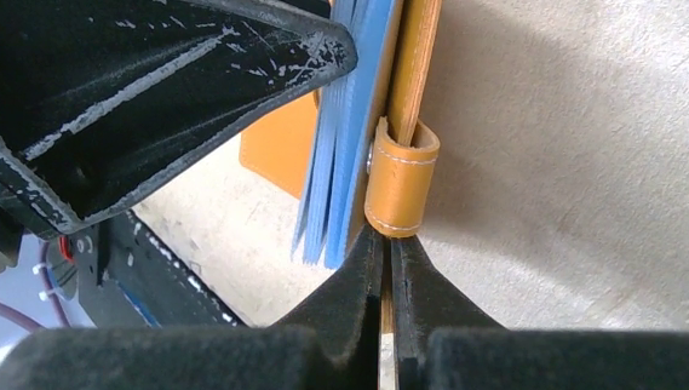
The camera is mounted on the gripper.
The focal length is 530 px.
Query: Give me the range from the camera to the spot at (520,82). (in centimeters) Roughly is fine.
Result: approx. 16 centimeters
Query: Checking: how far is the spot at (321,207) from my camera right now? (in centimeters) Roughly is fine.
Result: approx. 15 centimeters
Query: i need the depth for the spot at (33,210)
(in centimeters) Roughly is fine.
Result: approx. 12 centimeters
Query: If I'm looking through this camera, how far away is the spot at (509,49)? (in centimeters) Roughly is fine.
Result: approx. 16 centimeters
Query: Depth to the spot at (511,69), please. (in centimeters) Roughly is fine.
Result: approx. 16 centimeters
